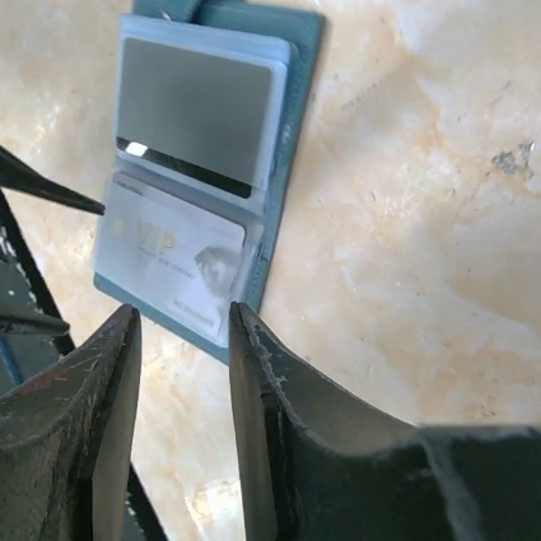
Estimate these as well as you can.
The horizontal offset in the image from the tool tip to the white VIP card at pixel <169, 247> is 1.0 cm left.
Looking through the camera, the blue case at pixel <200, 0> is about 22.9 cm away.
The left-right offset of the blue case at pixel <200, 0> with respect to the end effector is 0.5 cm right.
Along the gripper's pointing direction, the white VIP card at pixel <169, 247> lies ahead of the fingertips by 8.6 cm.
